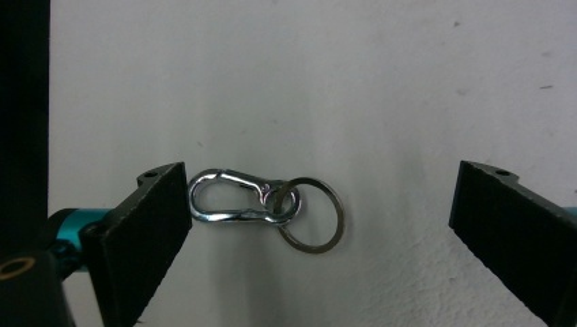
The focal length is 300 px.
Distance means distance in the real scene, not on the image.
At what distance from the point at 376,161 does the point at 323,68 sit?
1.91 inches

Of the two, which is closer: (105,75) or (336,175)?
(336,175)

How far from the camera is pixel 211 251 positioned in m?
0.125

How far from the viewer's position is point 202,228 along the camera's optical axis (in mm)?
127

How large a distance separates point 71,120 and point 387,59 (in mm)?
155

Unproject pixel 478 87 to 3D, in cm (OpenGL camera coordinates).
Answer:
(8.1, 3.2, -12.6)

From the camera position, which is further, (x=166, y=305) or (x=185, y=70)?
(x=185, y=70)

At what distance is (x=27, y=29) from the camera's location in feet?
0.548

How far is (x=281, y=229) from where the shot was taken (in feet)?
0.401

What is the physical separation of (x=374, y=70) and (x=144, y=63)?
11.1 centimetres

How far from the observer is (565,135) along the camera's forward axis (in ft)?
0.387

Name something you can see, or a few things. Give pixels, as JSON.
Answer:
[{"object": "round split ring", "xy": [340, 222]}]

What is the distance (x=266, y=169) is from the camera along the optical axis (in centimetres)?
12.9

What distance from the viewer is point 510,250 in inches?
2.89

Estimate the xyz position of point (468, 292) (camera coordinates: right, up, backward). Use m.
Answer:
(0.069, -0.049, -0.111)

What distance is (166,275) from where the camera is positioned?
4.90 inches

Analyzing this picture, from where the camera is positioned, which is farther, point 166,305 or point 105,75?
point 105,75

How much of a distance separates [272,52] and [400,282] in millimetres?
114
